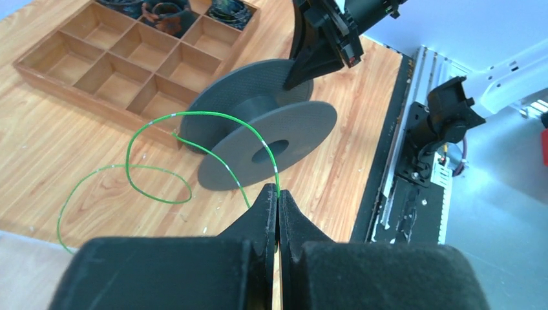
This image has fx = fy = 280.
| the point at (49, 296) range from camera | 333 mm. |
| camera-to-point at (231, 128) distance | 357 mm. |
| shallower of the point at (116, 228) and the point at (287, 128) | The point at (287, 128). |
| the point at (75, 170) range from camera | 403 mm. |
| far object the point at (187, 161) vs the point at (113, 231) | The point at (187, 161). |
